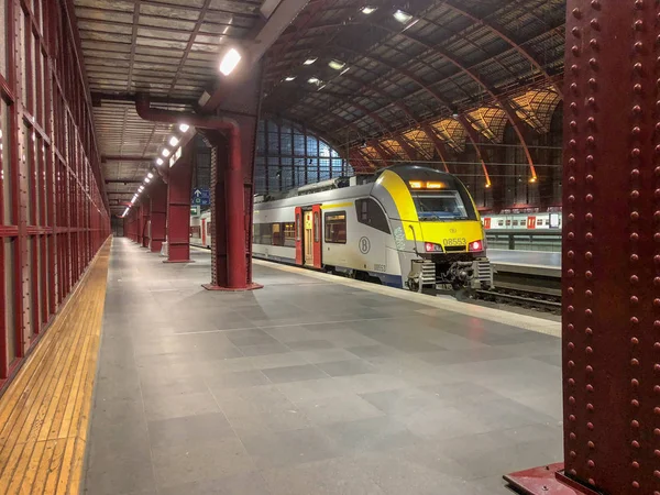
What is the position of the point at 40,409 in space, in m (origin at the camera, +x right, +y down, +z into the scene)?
(-2.16, 1.21, 3.87)

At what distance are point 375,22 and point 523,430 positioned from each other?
3282cm

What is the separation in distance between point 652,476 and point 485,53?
35052 mm

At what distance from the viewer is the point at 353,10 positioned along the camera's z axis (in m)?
30.4

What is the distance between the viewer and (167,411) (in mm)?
4102

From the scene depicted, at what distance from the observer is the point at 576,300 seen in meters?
2.52

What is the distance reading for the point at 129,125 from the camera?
1602 cm

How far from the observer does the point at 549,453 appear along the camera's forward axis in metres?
3.33

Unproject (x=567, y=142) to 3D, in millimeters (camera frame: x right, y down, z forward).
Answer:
(1167, -517, 2557)

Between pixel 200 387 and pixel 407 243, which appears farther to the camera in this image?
pixel 407 243

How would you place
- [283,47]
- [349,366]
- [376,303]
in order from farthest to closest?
[283,47], [376,303], [349,366]

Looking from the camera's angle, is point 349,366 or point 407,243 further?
point 407,243

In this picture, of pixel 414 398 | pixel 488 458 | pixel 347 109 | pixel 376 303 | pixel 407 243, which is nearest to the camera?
pixel 488 458

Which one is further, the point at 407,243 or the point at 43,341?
the point at 407,243

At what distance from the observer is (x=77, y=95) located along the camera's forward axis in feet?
36.2

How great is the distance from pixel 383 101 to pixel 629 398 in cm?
4458

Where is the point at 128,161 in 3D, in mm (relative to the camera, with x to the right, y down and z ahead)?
(-9014, -3856, 23188)

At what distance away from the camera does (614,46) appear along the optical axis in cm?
228

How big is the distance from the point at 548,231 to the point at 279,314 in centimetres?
1633

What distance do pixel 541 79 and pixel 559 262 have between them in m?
17.5

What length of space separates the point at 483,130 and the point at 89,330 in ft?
126

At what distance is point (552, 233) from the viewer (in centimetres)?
2125

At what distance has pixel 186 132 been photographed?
1454 cm
